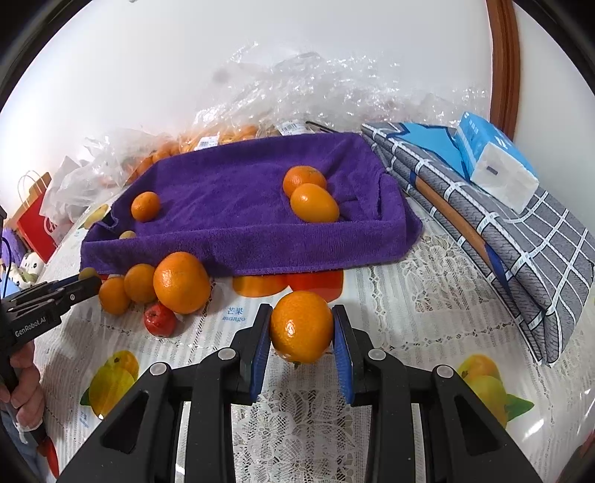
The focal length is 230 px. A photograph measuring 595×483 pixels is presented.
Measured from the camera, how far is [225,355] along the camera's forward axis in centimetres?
7.6

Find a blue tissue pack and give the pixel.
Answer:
(494,164)

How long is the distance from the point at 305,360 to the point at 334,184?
187 millimetres

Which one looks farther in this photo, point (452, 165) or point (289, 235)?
point (452, 165)

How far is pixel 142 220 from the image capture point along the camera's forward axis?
22.8 cm

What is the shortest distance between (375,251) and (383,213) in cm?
3.9

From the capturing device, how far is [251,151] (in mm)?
298

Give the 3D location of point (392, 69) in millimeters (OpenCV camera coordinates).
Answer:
(180, -366, 321)

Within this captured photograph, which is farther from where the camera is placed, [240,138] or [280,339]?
[240,138]

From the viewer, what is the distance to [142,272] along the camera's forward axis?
14.7cm

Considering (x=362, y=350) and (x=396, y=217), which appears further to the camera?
(x=396, y=217)

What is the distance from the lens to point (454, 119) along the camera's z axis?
0.320 metres

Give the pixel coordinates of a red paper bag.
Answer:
(33,216)

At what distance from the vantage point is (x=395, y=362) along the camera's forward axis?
7.2cm

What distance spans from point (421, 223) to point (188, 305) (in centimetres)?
19.5

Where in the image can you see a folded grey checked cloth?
(520, 237)

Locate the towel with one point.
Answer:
(237, 222)

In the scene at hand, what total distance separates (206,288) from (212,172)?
0.222 m

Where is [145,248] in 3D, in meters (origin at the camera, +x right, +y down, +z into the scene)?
(-0.130, -0.004, 0.159)

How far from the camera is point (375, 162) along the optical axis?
21.1cm

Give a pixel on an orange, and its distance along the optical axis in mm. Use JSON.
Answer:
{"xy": [301, 326], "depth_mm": 93}

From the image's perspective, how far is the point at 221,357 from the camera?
74 mm
